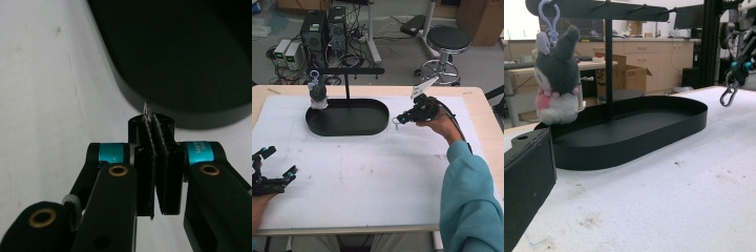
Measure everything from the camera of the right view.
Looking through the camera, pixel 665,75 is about 330.6 centimetres away.
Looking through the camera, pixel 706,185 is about 22.7 centimetres away.
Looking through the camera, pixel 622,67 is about 222.1 centimetres away.
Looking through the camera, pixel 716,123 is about 40.2 centimetres away.
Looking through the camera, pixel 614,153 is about 26.2 centimetres away.
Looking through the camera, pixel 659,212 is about 19.3 centimetres away.
